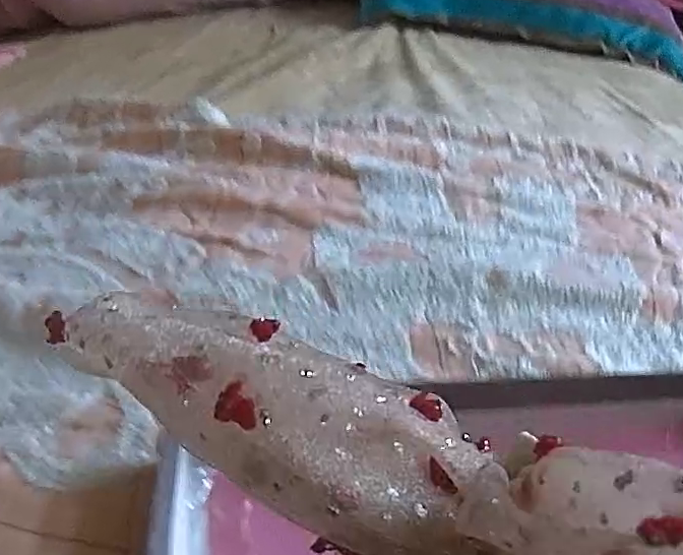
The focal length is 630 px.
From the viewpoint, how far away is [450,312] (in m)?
0.37

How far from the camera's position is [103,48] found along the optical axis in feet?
3.00

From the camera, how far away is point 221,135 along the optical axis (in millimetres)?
531

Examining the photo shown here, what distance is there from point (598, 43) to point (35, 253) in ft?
3.14

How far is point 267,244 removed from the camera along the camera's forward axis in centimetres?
41.3

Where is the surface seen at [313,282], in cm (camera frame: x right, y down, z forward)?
(-1.7, 0.2, 38.1)

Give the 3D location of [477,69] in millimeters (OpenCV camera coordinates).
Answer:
(178, -296, 831)

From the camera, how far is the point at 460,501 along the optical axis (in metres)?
0.08

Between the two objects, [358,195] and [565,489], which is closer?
[565,489]

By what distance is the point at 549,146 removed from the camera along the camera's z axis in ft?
1.91

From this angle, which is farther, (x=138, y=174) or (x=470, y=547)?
(x=138, y=174)

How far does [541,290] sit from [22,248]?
0.36 m

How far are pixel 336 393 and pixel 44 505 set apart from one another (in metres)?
0.22

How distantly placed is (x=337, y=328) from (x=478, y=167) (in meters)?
0.26

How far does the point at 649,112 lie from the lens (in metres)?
0.77

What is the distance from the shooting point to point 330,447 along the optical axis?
8.3 centimetres

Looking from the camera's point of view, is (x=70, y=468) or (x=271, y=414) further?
(x=70, y=468)
